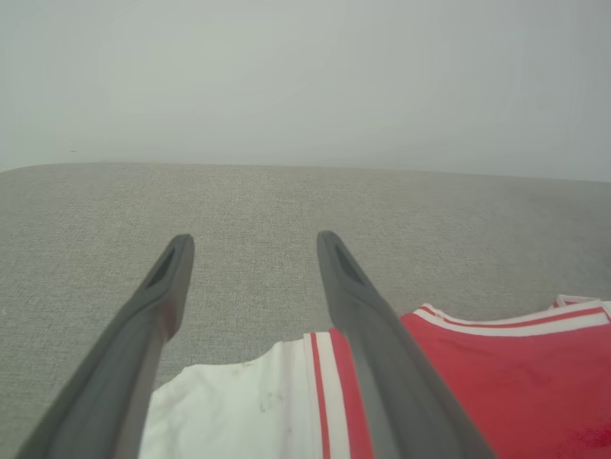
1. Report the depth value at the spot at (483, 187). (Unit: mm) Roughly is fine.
424
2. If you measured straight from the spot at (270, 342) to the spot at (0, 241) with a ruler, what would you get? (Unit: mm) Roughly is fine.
271
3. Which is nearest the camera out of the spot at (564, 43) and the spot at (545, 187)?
spot at (545, 187)
